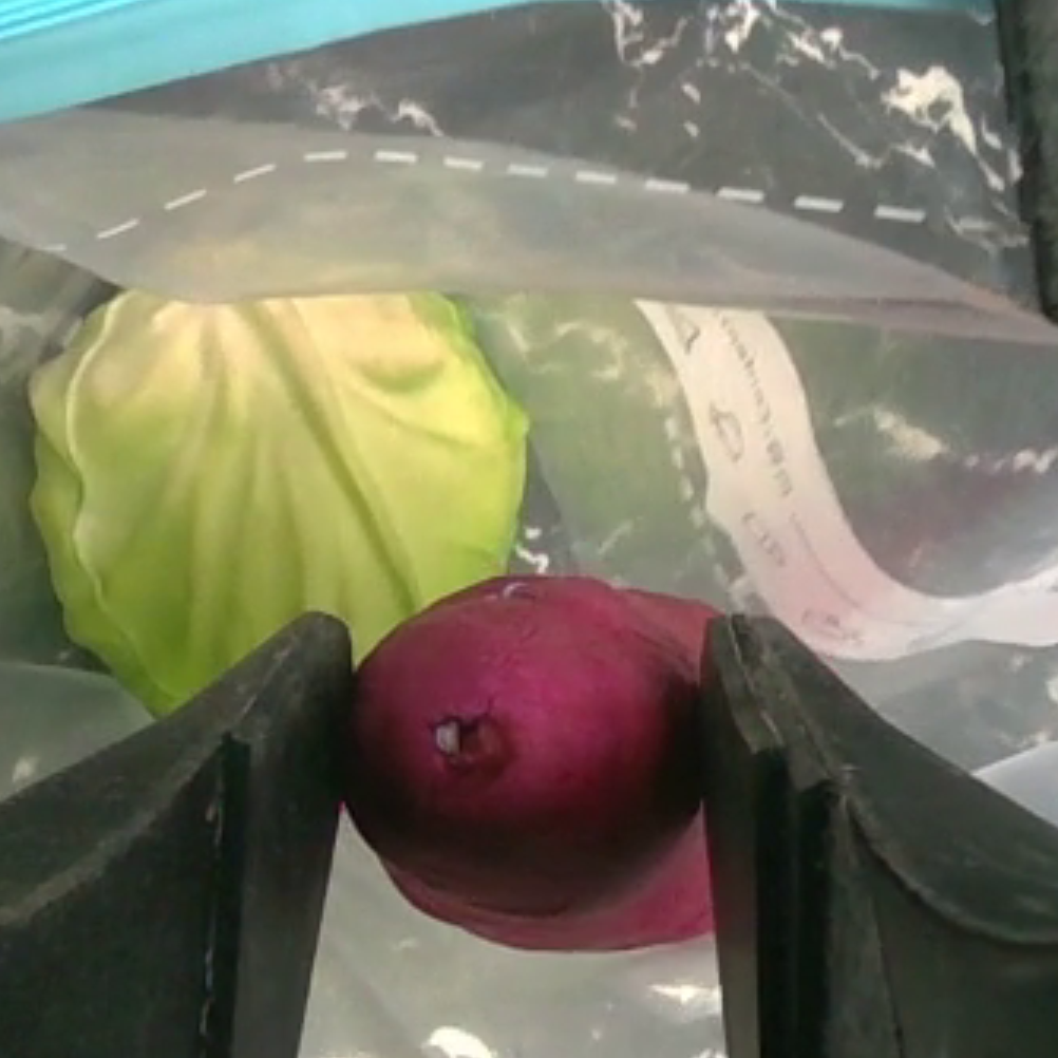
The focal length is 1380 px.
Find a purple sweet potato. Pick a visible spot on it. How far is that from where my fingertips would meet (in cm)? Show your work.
Where the fingertips would meet: pixel (524, 638), depth ≈ 14.9 cm
Purple sweet potato: pixel (527, 688), depth ≈ 13.5 cm
Forward = object depth - fingertip depth = 13.5 - 14.9 = -1.4 cm
Right of the fingertips ≈ 0.1 cm
Down from the fingertips ≈ 0.3 cm
Straight-line distance = sqrt(forward^2 + right^2 + down^2) = sqrt((-1.4)^2 + 0.1^2 + 0.3^2) = 1.4 cm
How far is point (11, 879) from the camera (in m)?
0.075
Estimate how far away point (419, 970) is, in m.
0.324
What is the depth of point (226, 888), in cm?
10.1
